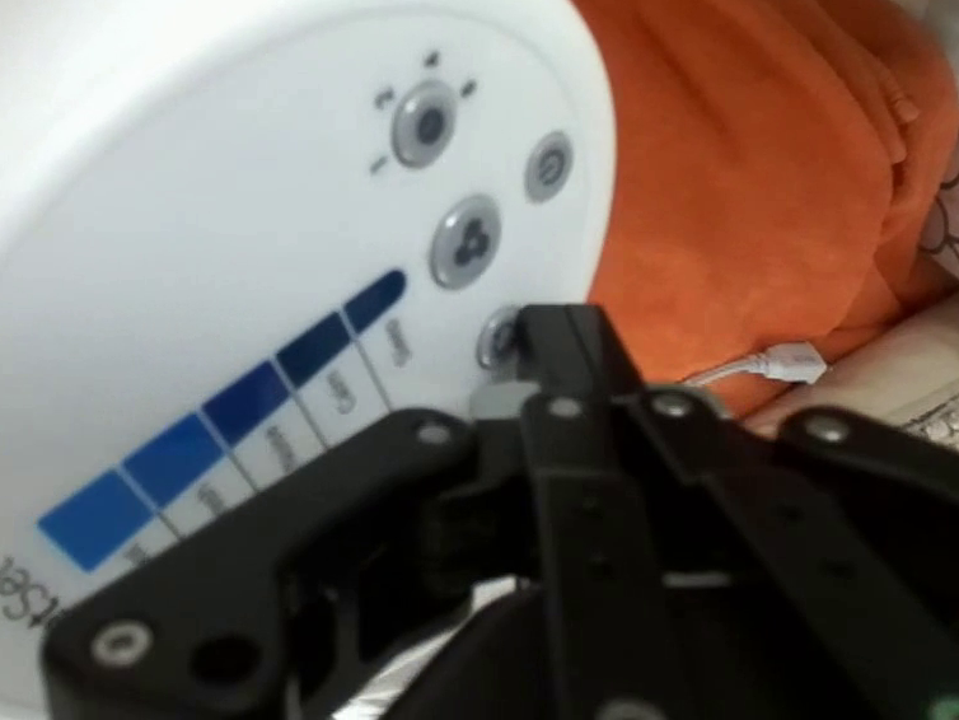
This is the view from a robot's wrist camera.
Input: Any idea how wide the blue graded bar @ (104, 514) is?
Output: 1.2 cm
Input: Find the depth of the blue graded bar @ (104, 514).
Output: 12.7 cm
